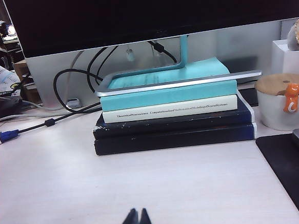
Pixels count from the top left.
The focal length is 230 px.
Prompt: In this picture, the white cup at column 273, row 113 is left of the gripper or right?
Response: Right!

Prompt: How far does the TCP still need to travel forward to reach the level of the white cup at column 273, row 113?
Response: It's 30.3 cm.

